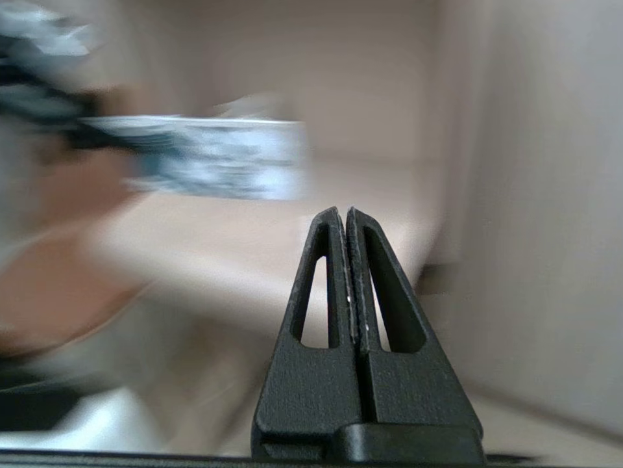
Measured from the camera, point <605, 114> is 531 mm away.
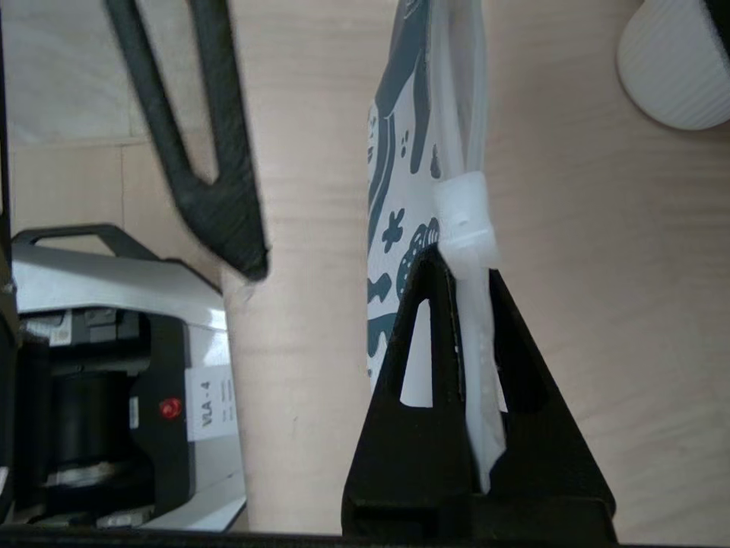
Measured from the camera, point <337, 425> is 244 mm away.
